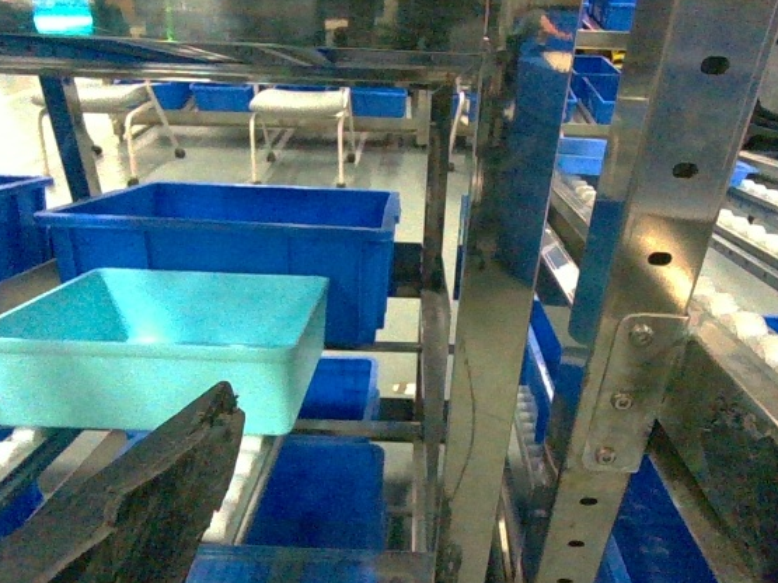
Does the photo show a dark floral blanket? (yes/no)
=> no
